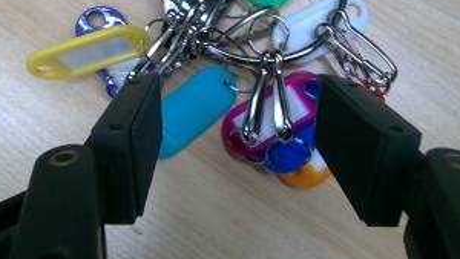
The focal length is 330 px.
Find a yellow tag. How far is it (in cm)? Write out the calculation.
Position in the image: (88, 54)
Opposite edges: (29, 72), (147, 34)
Apparent size = sqrt((147 - 29)^2 + (72 - 34)^2) = 124 px
Actual size ≈ 4.7 cm
Depth = focal length * actual size / apparent size = 330 * 4.7 / 124 = 12.5 cm
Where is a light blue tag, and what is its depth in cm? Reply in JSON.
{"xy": [193, 109], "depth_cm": 14.0}
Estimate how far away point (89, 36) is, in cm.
11.7
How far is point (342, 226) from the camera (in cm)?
14.1
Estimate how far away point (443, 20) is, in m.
0.155
